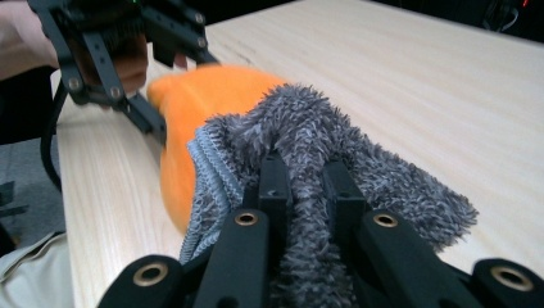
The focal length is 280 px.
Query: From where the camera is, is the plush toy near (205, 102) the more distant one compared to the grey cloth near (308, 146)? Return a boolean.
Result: true
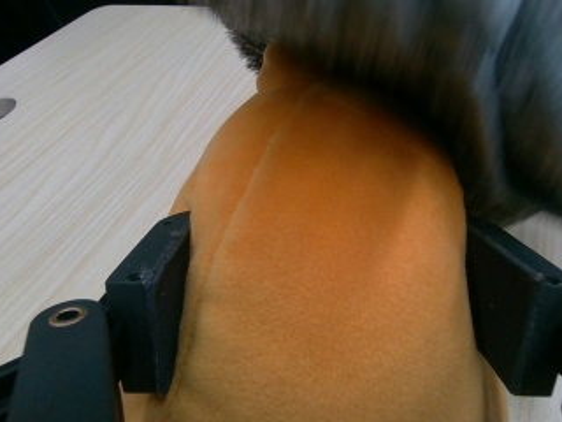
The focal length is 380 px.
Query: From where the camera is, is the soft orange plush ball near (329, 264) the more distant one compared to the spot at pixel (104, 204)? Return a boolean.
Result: false
